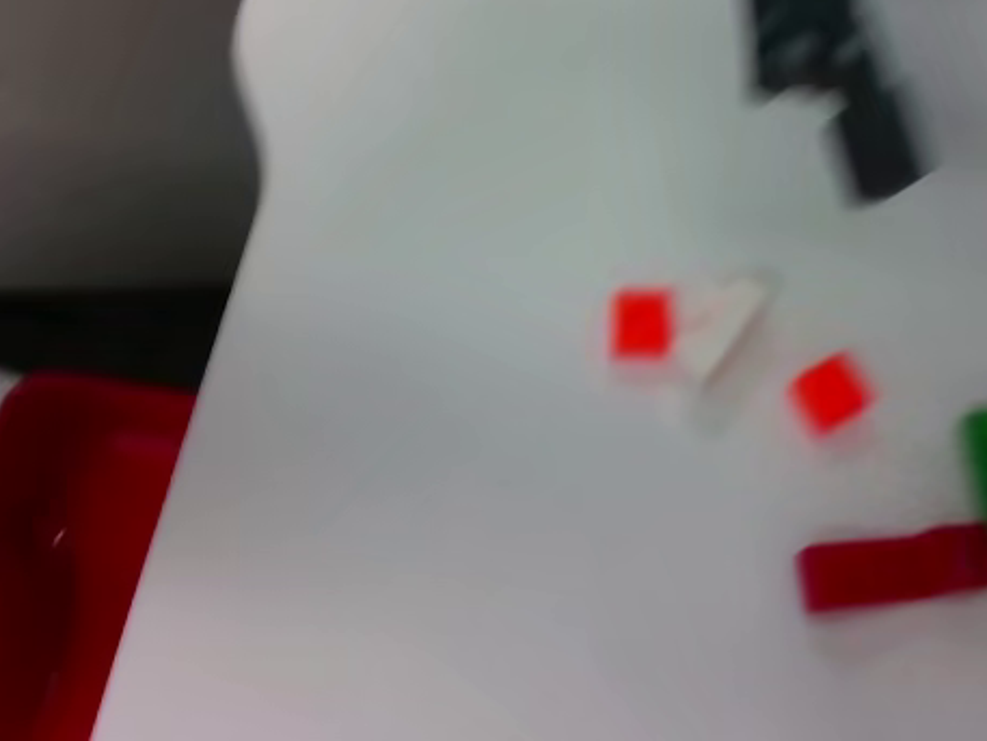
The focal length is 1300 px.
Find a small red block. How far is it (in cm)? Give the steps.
Location: (832, 389)
Endpoints: (799, 410), (863, 378)
Apparent size = √((863 - 799)² + (410 - 378)²) = 72 px
Physical size ≈ 2.0 cm
Depth = focal length · physical size / apparent size = 1300 · 2.0 / 72 = 36.1 cm
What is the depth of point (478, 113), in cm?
39.5
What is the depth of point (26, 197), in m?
0.95
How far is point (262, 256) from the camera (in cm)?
37.5
